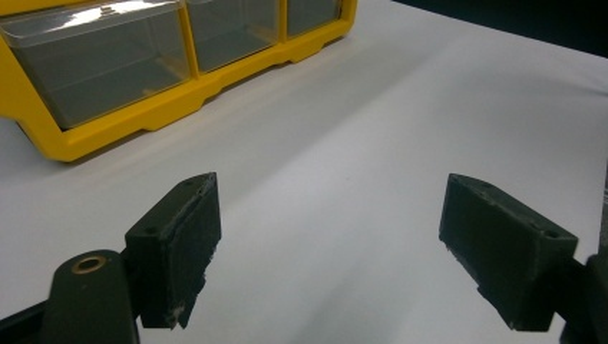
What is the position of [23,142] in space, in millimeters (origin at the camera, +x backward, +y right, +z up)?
(-259, -235, 25)

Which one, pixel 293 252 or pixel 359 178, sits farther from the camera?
pixel 359 178

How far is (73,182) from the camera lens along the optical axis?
23.3 cm

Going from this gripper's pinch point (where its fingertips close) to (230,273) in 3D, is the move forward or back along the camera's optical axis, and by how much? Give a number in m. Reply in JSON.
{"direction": "forward", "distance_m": 0.080}

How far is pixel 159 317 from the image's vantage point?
0.225 ft

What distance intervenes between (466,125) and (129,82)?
32.0cm

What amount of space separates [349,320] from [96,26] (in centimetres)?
24.7

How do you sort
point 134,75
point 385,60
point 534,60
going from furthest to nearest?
point 534,60 > point 385,60 > point 134,75

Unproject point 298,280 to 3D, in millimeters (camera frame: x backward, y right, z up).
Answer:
(-194, -3, -67)

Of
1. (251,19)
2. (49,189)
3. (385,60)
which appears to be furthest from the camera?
(385,60)

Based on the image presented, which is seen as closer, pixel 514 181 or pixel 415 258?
pixel 415 258

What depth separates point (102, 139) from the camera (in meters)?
0.247

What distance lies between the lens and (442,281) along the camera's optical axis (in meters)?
0.200

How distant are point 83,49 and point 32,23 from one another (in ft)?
0.113

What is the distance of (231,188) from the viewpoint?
24.1 cm

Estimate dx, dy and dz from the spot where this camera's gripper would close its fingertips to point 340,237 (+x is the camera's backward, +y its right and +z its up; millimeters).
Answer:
(-104, 16, -38)

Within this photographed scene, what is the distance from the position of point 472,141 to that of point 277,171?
0.637 feet

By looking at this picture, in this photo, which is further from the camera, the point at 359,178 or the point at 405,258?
the point at 359,178

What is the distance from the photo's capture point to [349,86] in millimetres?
357

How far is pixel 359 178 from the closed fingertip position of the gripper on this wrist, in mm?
149

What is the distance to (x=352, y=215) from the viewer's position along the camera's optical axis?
0.231 metres

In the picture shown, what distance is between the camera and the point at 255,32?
0.332 meters

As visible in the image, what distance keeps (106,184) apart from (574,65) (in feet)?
1.933

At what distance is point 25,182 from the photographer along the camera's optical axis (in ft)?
0.755

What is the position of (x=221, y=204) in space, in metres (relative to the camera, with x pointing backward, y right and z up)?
(-0.230, -0.061, -0.024)

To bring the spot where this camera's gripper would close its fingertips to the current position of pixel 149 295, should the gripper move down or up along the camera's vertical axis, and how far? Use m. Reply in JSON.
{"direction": "down", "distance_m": 0.019}

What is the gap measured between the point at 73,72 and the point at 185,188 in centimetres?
20.4
